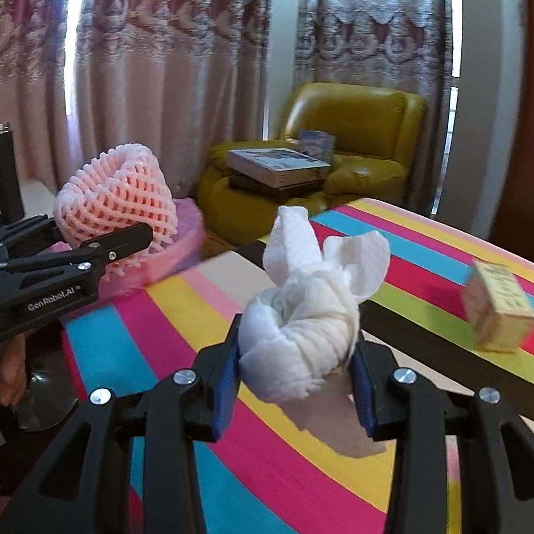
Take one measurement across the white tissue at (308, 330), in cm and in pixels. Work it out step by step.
Real span: about 4.3 cm
Opposite edges: (239, 329), (358, 332)
Span in pixels = sqrt((358 - 239)^2 + (332 - 329)^2) = 119 px
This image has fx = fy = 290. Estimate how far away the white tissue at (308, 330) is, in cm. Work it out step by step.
Distance = focal length * real span / span in pixels = 290 * 4.3 / 119 = 10.5 cm
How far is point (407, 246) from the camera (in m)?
0.416
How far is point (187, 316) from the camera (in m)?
0.272
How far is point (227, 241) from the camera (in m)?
1.255
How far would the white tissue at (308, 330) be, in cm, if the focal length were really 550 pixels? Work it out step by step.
Distance = focal length * real span / span in pixels = 550 * 4.3 / 119 = 19.9 cm
